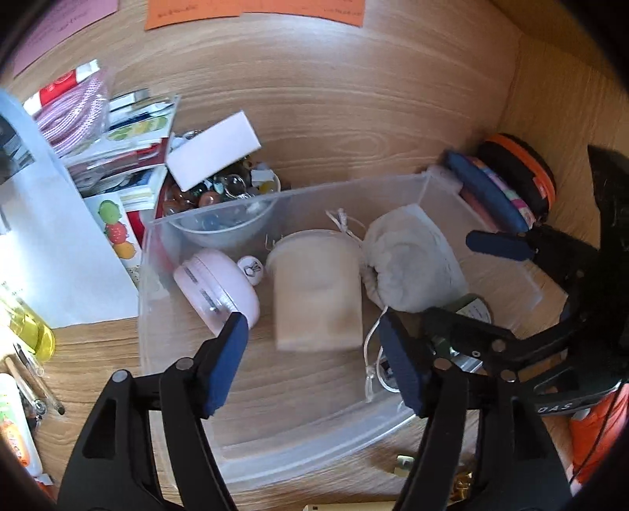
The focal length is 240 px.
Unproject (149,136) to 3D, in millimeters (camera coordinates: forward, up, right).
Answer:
(104, 69, -96)

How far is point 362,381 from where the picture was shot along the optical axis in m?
0.156

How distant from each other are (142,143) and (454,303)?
0.234m

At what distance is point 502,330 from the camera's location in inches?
3.53

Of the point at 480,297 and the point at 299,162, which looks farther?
the point at 299,162

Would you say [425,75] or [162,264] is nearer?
[162,264]

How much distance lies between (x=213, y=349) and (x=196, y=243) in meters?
0.110

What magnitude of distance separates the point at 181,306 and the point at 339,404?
0.141 metres

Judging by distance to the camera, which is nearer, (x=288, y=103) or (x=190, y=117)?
(x=190, y=117)

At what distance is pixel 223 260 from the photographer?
0.140 metres

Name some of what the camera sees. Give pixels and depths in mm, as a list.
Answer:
- pouch (409,263): 168 mm
- bin (395,423): 77 mm

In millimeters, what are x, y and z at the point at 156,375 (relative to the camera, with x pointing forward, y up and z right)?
(70, -47, -61)

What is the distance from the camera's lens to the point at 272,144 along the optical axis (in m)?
0.241

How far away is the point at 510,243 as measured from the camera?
0.135m

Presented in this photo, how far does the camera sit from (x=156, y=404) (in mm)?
60

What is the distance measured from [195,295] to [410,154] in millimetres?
332

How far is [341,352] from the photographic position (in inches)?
6.67

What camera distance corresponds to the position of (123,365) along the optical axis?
0.134m
